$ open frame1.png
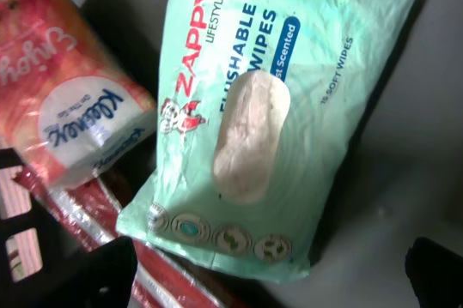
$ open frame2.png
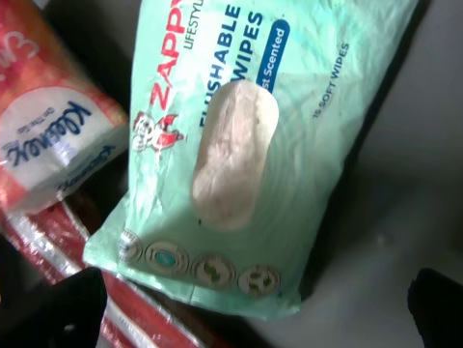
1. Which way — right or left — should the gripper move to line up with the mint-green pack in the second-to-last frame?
right
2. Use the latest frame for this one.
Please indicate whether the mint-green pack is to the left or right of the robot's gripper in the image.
right
